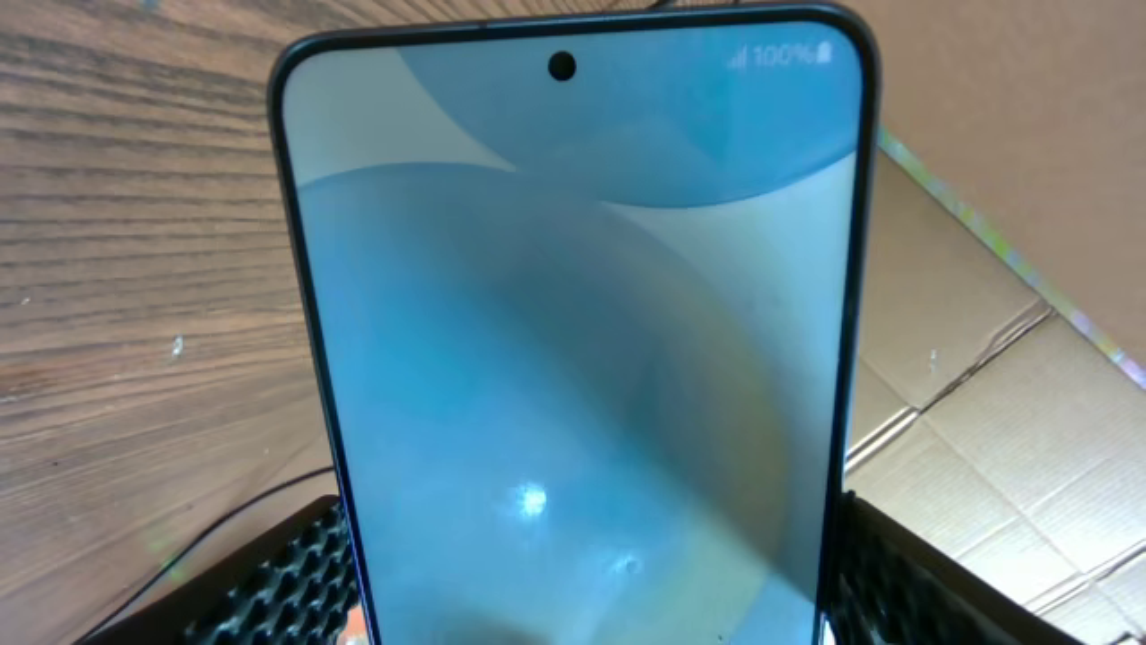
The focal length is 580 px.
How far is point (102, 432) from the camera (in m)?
0.22
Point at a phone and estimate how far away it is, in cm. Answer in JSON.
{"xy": [575, 181], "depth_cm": 6.8}
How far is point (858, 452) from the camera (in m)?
0.85
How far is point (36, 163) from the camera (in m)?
0.13
